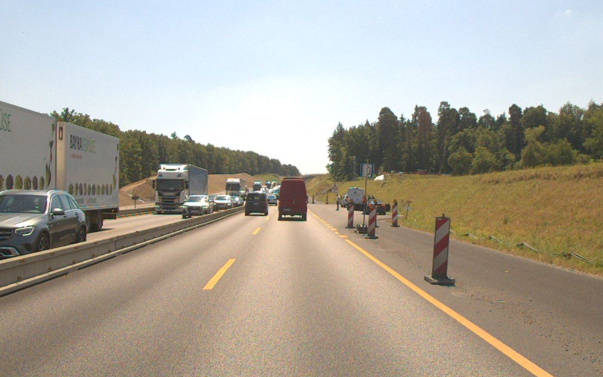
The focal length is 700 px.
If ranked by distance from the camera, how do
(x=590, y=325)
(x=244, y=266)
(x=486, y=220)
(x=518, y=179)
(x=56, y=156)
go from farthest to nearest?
(x=518, y=179), (x=486, y=220), (x=56, y=156), (x=244, y=266), (x=590, y=325)

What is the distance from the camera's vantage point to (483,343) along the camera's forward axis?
762 centimetres

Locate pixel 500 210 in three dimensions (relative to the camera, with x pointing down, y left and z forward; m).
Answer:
(1.11, -10.53, 36.97)

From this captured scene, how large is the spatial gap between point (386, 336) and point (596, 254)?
1539cm

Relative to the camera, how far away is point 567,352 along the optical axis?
7.20m

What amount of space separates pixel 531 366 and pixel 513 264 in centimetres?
1123

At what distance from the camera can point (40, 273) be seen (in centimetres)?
1245

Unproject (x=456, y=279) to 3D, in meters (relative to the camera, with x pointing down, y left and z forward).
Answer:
(1.64, -2.94, 13.26)

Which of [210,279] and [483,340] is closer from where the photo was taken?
[483,340]

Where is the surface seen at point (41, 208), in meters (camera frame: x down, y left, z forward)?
(0.50, 6.82, 18.36)

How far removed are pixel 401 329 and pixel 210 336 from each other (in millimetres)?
2279

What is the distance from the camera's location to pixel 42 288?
38.3 feet

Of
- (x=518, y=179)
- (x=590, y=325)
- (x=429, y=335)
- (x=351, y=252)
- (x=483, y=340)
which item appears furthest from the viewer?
(x=518, y=179)

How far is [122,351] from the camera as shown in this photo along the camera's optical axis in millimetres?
7068

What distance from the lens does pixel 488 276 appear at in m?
14.6

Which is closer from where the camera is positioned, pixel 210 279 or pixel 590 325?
pixel 590 325

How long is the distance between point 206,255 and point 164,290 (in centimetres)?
725

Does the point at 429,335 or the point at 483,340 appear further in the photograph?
the point at 429,335

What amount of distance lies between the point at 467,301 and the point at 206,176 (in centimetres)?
6320

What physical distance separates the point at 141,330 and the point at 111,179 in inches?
965

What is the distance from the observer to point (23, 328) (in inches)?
323

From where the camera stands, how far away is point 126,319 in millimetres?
8827

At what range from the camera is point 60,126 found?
24845mm
